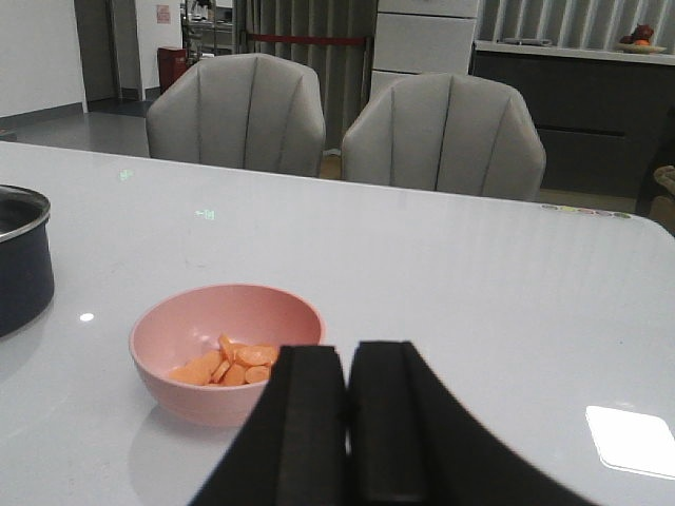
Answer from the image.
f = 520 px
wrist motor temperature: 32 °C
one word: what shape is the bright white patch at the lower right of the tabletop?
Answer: Rectangular
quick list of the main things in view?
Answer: Bowl of orange pieces, dark pot, white table, two chairs, cabinets, dark gripper fingers
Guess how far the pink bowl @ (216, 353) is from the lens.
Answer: 41.1cm.
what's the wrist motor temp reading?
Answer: The wrist motor temperature is 32 °C.
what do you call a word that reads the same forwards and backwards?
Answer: It's called a palindrome.
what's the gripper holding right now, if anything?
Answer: Nothing that I can see
